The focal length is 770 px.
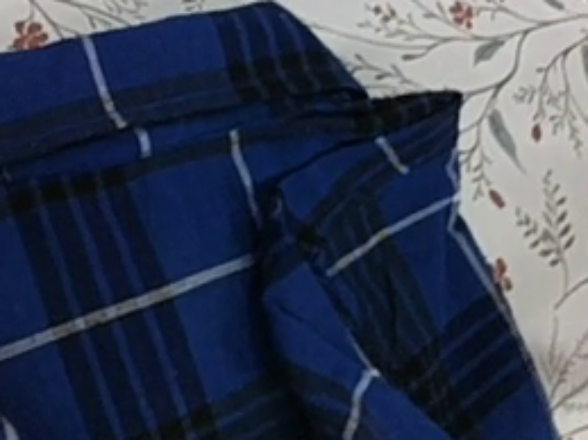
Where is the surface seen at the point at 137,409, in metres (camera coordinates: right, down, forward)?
(-0.046, 0.056, 0.221)

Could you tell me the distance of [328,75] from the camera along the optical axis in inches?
10.44

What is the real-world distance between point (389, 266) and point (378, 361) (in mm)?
39

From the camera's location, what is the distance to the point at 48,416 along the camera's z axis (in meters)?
0.214

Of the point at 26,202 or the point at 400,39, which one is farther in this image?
the point at 400,39

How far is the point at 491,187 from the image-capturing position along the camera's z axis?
336mm

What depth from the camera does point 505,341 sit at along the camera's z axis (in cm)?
29.2

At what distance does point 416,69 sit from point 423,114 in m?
0.069

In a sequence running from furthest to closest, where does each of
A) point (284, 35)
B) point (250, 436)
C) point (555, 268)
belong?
1. point (555, 268)
2. point (284, 35)
3. point (250, 436)

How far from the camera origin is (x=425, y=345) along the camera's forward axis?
0.277 metres

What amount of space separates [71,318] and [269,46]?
0.367 ft

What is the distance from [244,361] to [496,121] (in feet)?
0.591

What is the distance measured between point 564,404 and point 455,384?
0.070 metres

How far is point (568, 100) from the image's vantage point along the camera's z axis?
0.381m

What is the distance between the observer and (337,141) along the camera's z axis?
27.2cm

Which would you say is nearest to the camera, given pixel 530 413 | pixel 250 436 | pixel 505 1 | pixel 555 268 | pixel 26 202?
pixel 26 202

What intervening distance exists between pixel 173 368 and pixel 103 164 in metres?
0.066

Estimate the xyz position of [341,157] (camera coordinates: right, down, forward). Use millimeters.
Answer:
(17, -22, 273)

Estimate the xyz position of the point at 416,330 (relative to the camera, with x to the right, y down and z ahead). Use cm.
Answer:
(4.4, 4.0, 27.8)

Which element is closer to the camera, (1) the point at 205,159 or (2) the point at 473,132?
(1) the point at 205,159

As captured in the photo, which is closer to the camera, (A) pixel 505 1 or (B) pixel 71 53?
(B) pixel 71 53

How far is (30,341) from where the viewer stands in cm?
21.5

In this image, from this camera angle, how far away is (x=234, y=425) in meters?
0.235
